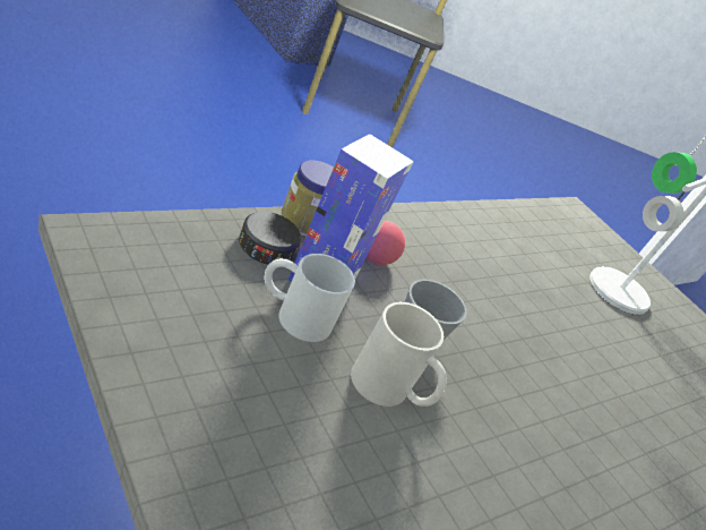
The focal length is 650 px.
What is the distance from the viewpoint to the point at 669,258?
247.7 centimetres

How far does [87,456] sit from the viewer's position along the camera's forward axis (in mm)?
1217

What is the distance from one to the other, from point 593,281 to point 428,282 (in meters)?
0.459

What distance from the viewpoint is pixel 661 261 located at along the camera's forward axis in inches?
96.57

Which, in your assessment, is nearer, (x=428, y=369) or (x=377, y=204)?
(x=377, y=204)

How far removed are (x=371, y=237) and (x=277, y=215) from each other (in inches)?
6.23

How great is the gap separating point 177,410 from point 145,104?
1.872 meters

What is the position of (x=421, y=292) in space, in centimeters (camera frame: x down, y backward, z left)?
(3.8, -87.6, -9.2)

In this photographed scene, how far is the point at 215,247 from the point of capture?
0.886 metres

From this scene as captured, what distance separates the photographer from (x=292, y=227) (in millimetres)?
928

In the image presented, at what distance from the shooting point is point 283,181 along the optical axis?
2.241 metres

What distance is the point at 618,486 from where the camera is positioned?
82.2cm

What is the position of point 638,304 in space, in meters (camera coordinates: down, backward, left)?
(0.070, -1.173, -0.505)

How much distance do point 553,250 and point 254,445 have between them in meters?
0.781

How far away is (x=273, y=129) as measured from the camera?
2499mm

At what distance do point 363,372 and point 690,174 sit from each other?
0.742 m

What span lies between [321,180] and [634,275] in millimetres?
610

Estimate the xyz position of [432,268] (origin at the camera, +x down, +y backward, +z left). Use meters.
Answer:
(0.007, -1.044, -0.127)

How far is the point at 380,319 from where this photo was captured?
744mm
